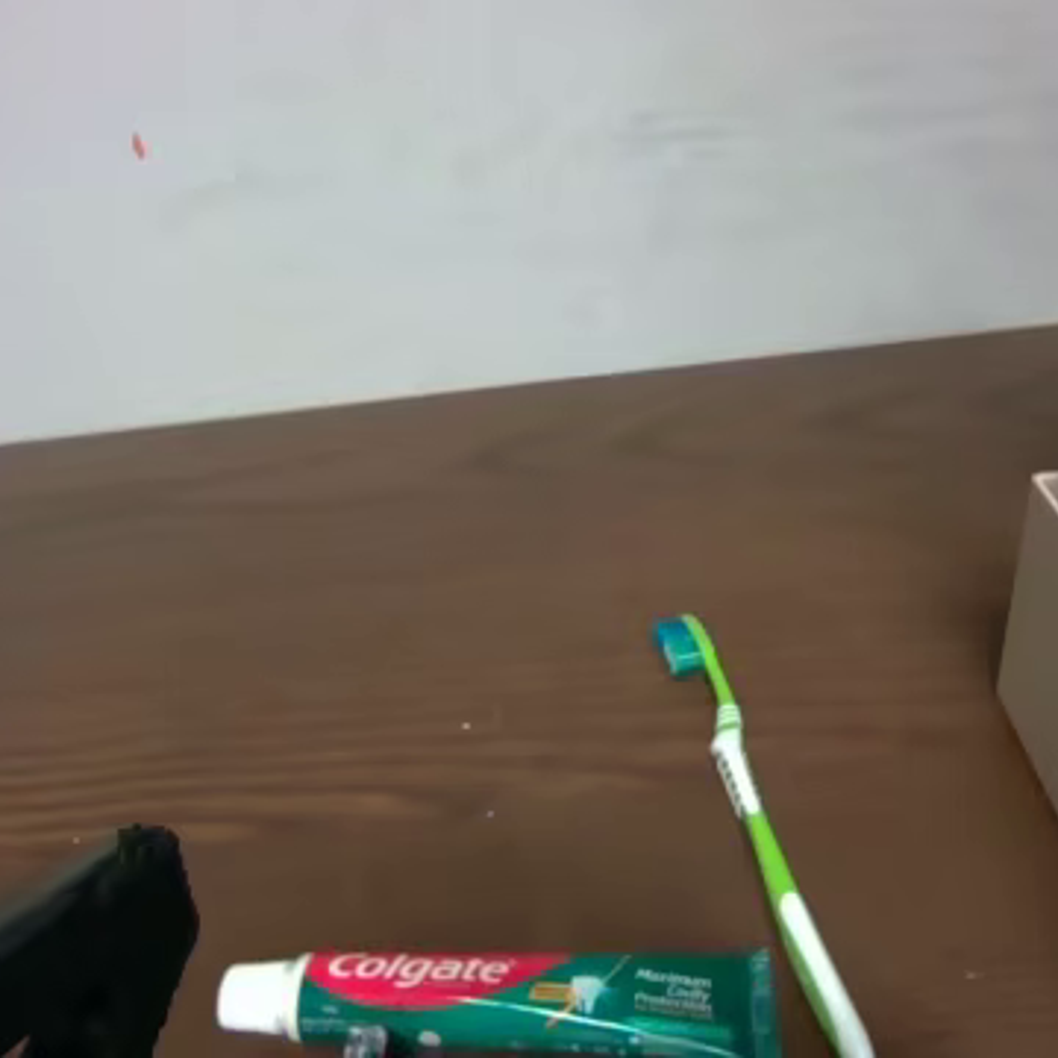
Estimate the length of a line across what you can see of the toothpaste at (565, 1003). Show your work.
Real size ~ 14.9 cm
Endpoints: (218, 1003), (774, 1003)
Apparent size = 774 - 218 = 556 px
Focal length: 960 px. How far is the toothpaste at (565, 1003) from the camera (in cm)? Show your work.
Distance = focal length * real size / apparent size = 960 * 14.9 / 556 = 25.7 cm
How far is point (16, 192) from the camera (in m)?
0.534
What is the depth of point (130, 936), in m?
0.085
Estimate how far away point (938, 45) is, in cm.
53.8
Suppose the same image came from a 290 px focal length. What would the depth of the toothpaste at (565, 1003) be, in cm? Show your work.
Distance = focal length * real size / apparent size = 290 * 14.9 / 556 = 7.8 cm
